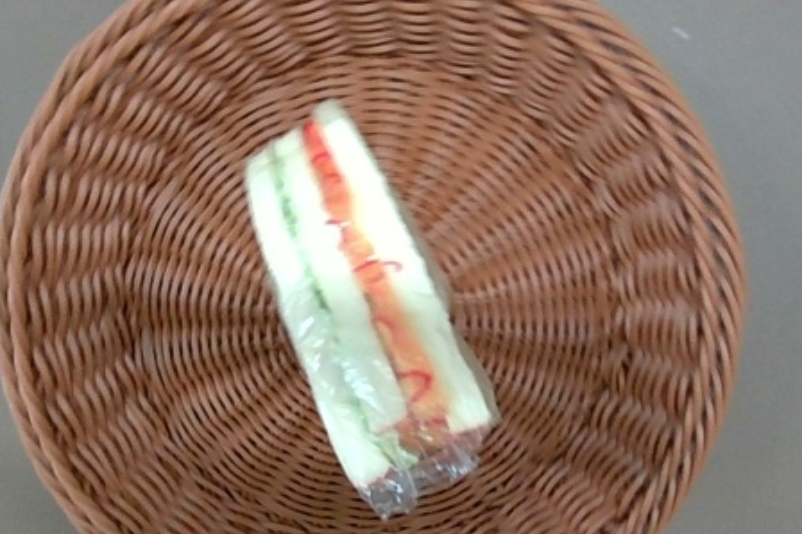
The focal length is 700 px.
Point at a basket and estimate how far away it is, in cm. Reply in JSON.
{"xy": [102, 337], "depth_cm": 30.5}
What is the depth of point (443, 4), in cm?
25.6
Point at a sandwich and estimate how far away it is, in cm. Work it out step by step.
Pixel: (362, 310)
Endpoints: (293, 341), (435, 274)
Size in the image = √((435 − 293)² + (341 − 274)²) = 157 px
True size ≈ 5.0 cm
Depth = focal length × true size ÷ size in the image = 700 × 5.0 ÷ 157 = 22.3 cm
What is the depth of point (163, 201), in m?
0.30
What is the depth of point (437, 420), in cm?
19.9
